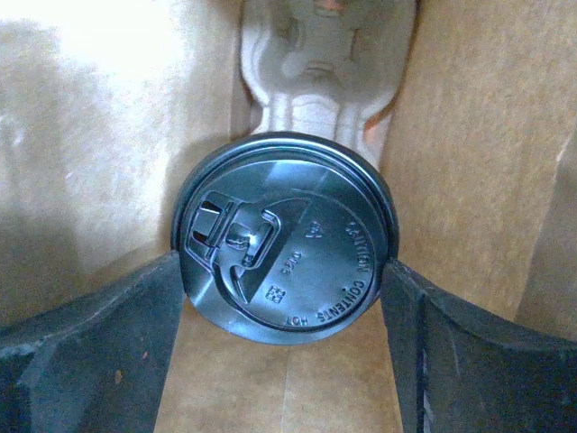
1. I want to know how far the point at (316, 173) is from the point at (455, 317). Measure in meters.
0.071
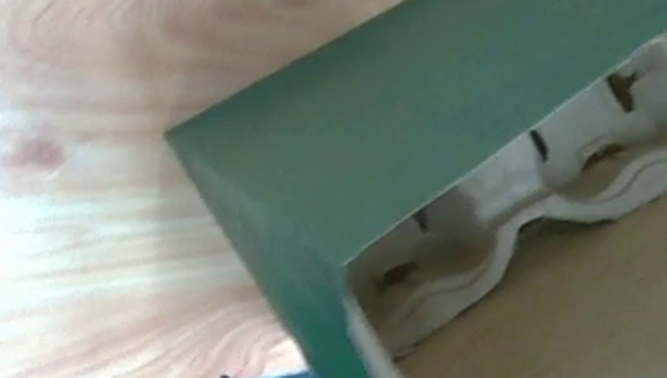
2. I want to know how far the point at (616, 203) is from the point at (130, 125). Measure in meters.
0.210
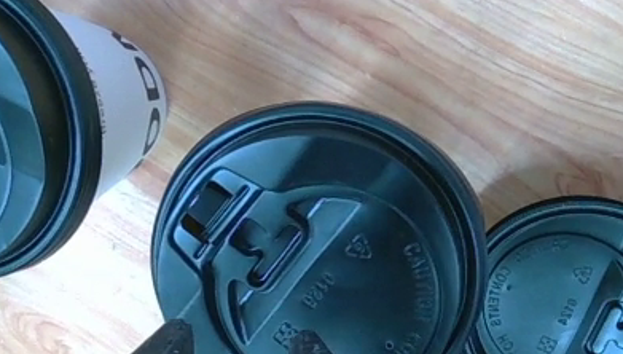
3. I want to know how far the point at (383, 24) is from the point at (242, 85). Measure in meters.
0.061
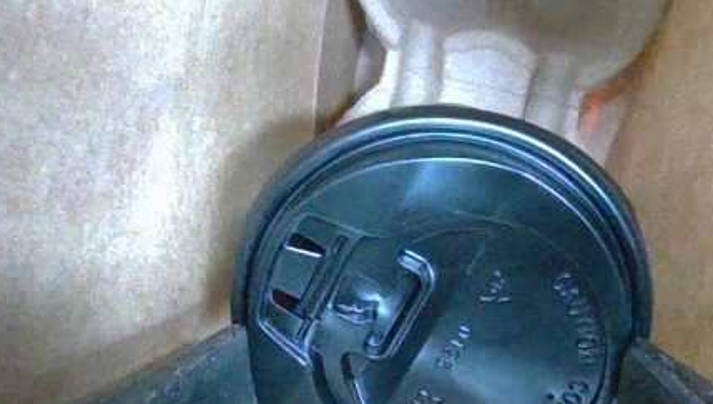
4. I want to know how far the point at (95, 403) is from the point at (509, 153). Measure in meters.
0.083
